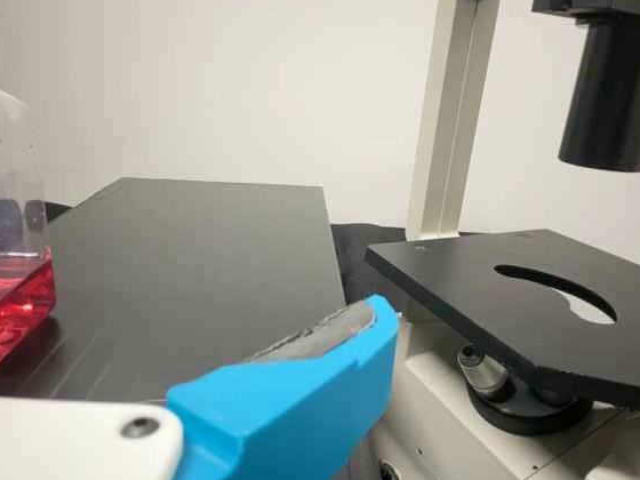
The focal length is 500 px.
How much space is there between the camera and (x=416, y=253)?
0.37m

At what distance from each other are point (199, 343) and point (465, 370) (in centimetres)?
16.2

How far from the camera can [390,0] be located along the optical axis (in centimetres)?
78.9

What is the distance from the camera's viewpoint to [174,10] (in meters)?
0.79

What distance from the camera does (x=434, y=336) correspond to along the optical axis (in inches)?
15.40

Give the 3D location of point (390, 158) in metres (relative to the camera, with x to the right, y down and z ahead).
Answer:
(0.122, -0.142, 0.864)

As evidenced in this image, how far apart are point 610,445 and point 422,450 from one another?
126 millimetres

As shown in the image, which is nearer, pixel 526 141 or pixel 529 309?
pixel 529 309

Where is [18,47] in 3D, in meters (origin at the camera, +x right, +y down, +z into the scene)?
(-0.481, -0.308, 0.813)

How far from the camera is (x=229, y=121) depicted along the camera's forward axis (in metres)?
0.84

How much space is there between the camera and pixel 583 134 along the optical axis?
0.27 metres

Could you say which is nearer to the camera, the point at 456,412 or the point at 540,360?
the point at 540,360

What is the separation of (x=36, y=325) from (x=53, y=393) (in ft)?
0.22

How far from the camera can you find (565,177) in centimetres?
88.7

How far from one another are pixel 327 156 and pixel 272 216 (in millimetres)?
365

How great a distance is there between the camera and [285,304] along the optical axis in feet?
1.08

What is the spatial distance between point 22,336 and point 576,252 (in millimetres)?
382

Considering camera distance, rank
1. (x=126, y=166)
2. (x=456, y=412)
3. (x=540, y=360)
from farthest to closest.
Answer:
(x=126, y=166) → (x=456, y=412) → (x=540, y=360)

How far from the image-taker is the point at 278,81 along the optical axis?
2.706ft

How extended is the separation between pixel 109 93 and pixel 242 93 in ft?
0.72

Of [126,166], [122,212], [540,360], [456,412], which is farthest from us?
[126,166]

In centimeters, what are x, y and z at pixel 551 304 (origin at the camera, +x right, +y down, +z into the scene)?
(13.6, 3.8, 29.2)

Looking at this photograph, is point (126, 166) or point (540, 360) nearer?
point (540, 360)
